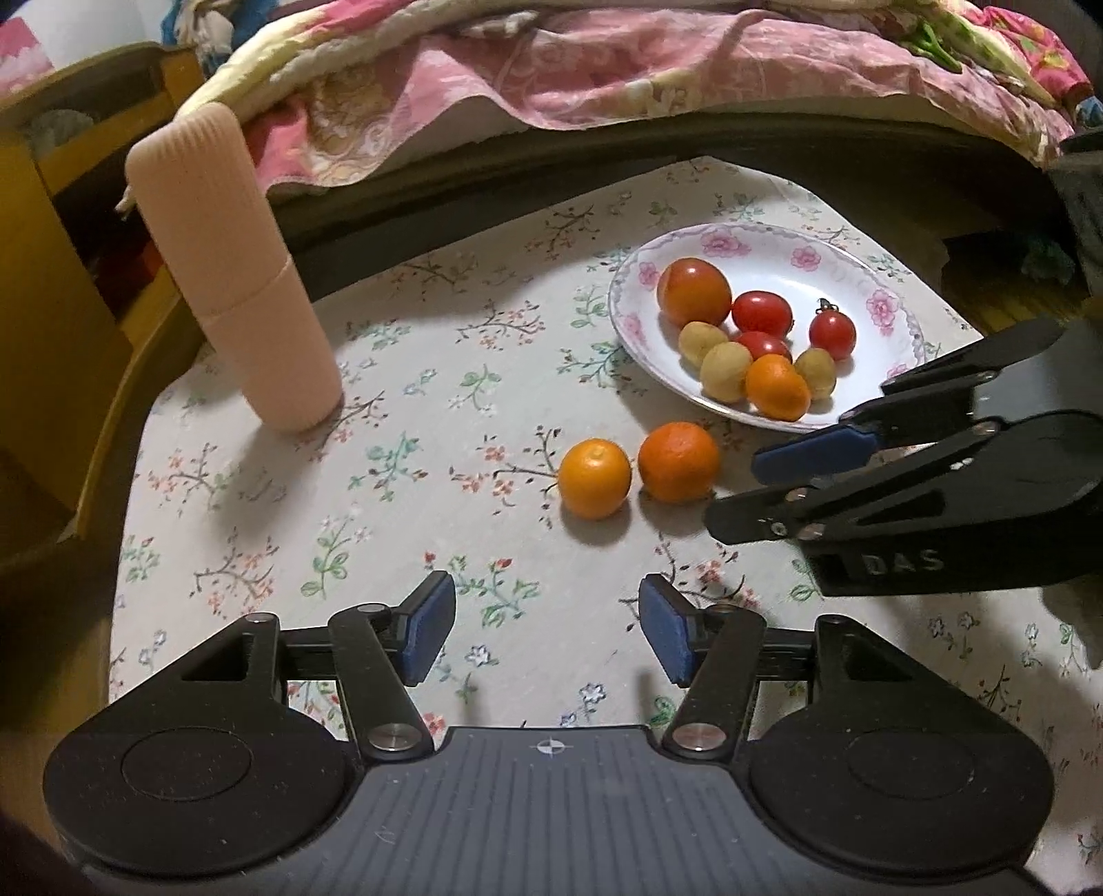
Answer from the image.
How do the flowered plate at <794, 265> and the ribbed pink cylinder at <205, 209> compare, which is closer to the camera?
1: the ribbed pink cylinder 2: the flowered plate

1

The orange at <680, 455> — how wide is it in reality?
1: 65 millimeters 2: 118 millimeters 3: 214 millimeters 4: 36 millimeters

4

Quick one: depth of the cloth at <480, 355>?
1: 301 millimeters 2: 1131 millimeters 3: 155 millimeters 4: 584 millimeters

1

